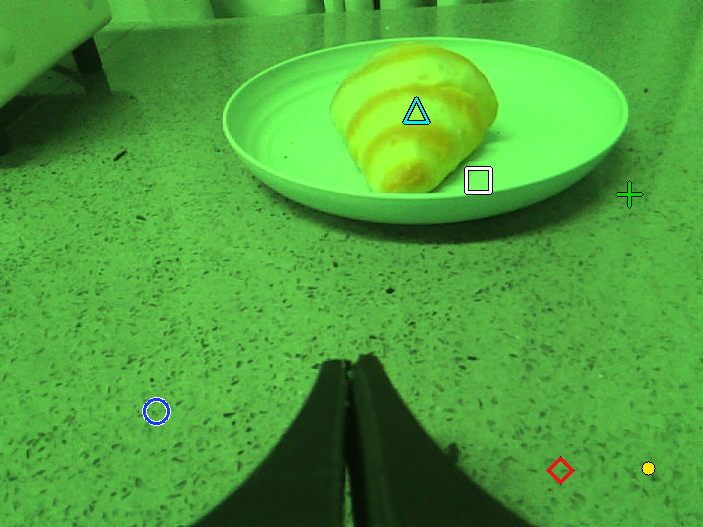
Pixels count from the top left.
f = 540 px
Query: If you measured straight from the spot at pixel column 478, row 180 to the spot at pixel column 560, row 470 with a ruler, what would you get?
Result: A string stretched from the spot at pixel column 478, row 180 to the spot at pixel column 560, row 470 would measure 0.145 m.
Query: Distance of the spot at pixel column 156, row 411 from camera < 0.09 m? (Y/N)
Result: N
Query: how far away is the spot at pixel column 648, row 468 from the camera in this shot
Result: From the viewpoint of this photo, the spot at pixel column 648, row 468 is 0.143 m away.
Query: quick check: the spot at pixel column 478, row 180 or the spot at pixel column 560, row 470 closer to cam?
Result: Between the spot at pixel column 560, row 470 and the spot at pixel column 478, row 180, the nearer to the camera turns out to be the spot at pixel column 560, row 470.
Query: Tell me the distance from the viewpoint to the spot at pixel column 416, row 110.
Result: In this image, the depth of the spot at pixel column 416, row 110 is roughly 0.243 m.
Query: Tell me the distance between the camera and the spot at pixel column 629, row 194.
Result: The distance between the lens and the spot at pixel column 629, row 194 is 0.246 m.
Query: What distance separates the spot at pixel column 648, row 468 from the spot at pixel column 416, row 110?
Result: Measured point to point, the spot at pixel column 648, row 468 and the spot at pixel column 416, row 110 are 0.165 m apart.
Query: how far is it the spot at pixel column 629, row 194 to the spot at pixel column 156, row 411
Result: Taking depth into account, the spot at pixel column 629, row 194 and the spot at pixel column 156, row 411 are 0.216 m apart.
